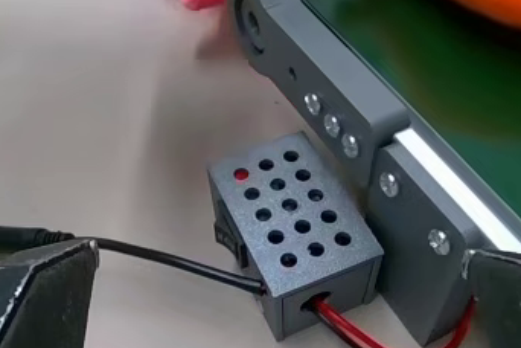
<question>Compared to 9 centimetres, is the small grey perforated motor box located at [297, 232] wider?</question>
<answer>nope</answer>
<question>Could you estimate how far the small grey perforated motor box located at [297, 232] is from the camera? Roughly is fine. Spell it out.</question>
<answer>twenty centimetres</answer>
